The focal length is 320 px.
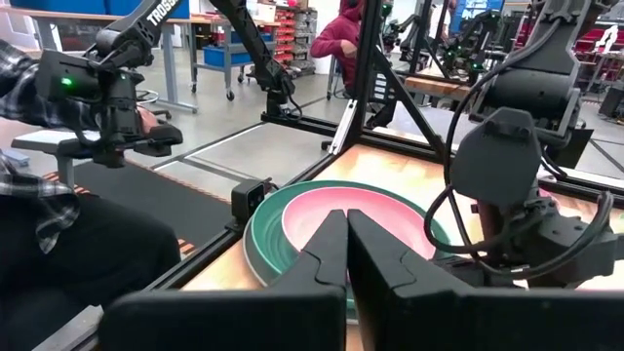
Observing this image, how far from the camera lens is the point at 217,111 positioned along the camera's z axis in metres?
4.256

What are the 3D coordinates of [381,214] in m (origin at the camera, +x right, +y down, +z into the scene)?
(0.105, 0.054, 0.466)

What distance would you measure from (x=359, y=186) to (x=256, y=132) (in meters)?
3.235

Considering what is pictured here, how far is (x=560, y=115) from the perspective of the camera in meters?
0.268

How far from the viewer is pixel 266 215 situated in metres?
0.434

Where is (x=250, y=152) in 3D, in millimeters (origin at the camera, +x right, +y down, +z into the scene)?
(-586, -238, 3079)

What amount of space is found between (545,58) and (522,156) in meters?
0.125

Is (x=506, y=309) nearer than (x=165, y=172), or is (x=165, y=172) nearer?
(x=506, y=309)

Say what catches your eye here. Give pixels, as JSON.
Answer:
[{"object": "plaid sleeve", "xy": [25, 79]}]

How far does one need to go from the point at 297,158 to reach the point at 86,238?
2428 mm

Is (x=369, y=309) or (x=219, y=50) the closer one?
(x=369, y=309)

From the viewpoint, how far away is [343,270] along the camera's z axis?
65 millimetres

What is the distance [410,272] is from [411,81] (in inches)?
96.80

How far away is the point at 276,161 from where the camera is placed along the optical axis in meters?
2.932

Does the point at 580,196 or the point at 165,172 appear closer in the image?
the point at 580,196

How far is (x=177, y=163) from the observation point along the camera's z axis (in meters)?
2.751

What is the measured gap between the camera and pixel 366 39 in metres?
0.745

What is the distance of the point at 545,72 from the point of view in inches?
11.19
